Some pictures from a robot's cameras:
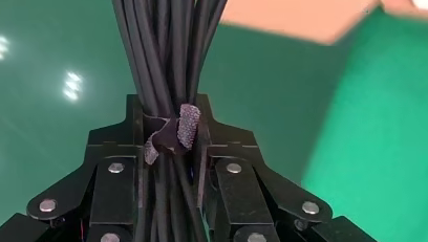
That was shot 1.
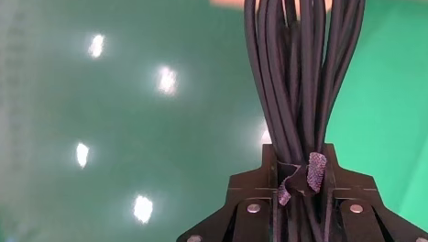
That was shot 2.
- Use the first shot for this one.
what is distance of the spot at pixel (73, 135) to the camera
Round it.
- 27 inches
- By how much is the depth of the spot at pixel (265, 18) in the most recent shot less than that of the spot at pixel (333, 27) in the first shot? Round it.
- 11 inches
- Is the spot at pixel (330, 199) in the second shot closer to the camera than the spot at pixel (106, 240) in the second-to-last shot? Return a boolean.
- false
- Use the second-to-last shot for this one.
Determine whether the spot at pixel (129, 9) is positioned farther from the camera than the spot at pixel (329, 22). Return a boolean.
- false
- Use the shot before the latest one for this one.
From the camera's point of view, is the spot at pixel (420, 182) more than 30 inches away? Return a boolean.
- false
